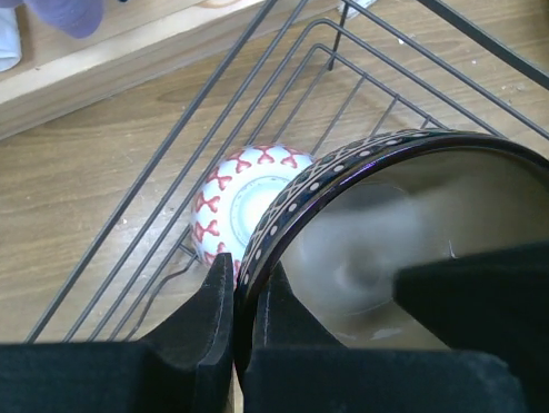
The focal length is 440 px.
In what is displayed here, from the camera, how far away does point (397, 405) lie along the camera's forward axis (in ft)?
0.100

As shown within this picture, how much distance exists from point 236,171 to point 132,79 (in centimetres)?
13.5

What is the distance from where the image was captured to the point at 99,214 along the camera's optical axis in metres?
0.350

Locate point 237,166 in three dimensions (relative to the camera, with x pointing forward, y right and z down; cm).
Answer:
(29.1, -2.5, -2.6)

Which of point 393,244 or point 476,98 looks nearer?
point 393,244

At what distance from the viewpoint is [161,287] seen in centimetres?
34.6

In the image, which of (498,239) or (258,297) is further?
(498,239)

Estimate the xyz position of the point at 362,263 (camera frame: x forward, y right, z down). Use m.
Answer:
(0.171, 0.035, 0.022)

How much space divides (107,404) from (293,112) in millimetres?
339

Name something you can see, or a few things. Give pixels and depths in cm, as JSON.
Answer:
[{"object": "dark bowl", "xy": [413, 230], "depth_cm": 16.5}]

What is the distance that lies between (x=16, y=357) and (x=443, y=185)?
0.141 metres

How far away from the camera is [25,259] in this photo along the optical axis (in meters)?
0.345

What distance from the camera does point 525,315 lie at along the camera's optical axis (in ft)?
0.316

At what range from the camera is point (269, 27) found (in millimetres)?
358

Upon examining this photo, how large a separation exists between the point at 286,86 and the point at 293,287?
0.236 metres

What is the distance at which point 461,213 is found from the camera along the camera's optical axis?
0.501ft

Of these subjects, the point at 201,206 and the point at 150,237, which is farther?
the point at 150,237

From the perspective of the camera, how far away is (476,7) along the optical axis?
14.84 inches
